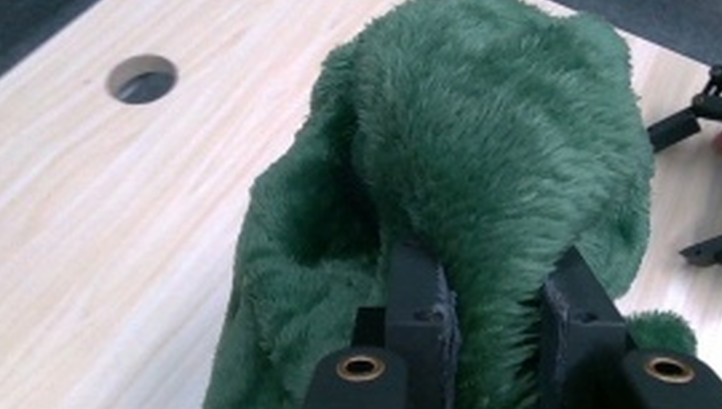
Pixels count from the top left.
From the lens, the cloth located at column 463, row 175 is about 90 mm away.
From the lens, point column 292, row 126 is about 428 mm away.
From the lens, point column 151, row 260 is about 373 mm away.
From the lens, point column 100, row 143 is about 424 mm away.
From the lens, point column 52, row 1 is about 1517 mm away.
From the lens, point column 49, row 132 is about 431 mm away.
